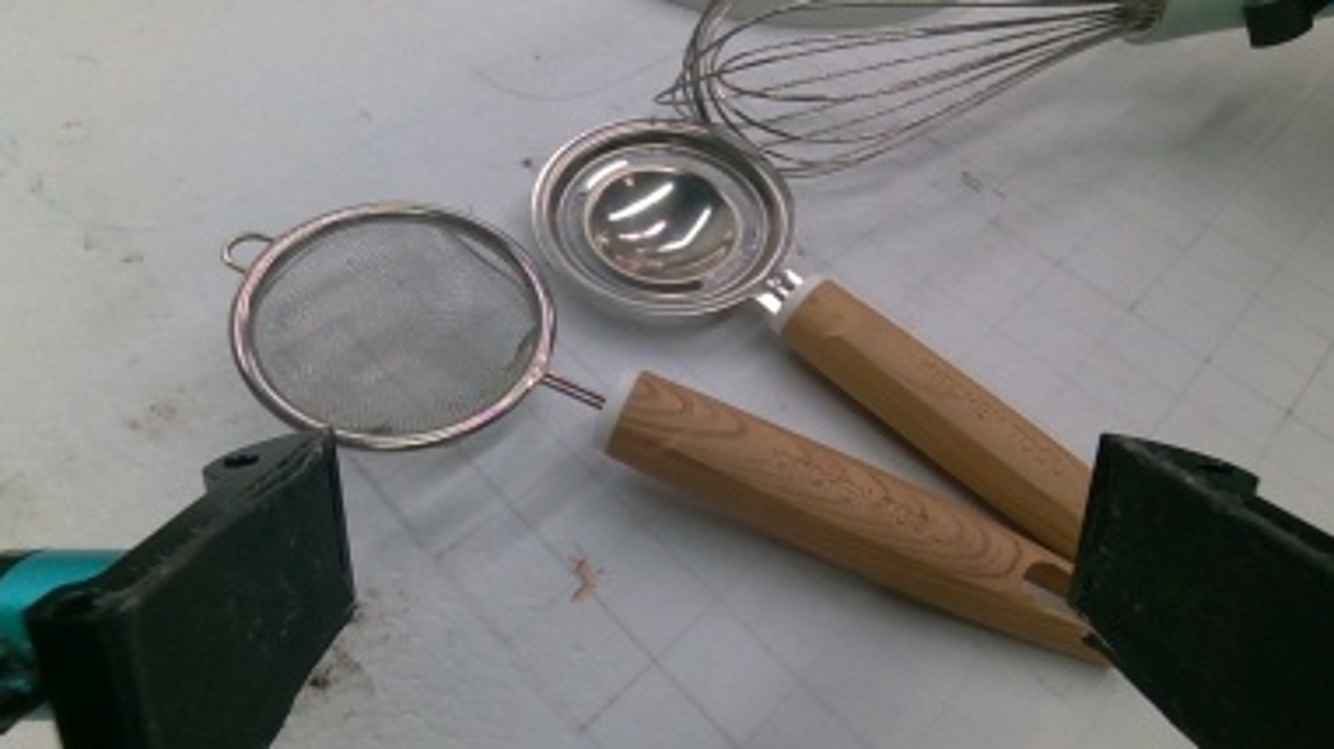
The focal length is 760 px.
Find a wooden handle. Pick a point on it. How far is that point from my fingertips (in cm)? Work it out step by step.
Where the fingertips would meet: at (698, 469), depth: about 11.4 cm
Wooden handle: at (789, 484), depth: about 15.8 cm
Forward = object depth - fingertip depth = 15.8 - 11.4 = 4.4 cm
Right of the fingertips: about 2.3 cm
Down from the fingertips: about 0.6 cm
Total distance = sqrt(forward^2 + right^2 + down^2) = sqrt(4.4^2 + 2.3^2 + 0.6^2) = 5.0 cm
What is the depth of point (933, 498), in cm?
16.3
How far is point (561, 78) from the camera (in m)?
0.264
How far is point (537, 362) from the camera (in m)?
0.171
